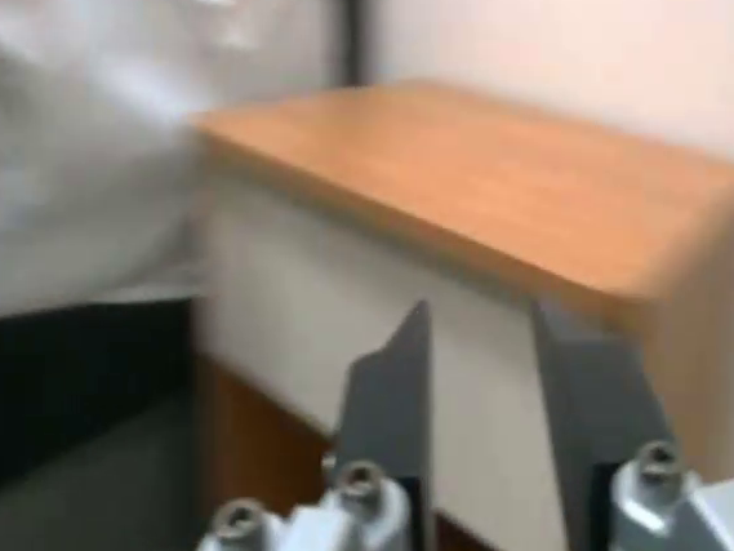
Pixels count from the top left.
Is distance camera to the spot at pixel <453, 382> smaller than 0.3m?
no
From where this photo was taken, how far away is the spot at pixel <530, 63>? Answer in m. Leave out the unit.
0.678
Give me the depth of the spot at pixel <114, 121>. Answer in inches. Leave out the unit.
21.7
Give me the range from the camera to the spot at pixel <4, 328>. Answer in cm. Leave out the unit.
53.2
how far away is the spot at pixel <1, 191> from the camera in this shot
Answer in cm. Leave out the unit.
44.0
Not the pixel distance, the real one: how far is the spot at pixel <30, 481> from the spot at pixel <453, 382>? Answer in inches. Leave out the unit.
15.9
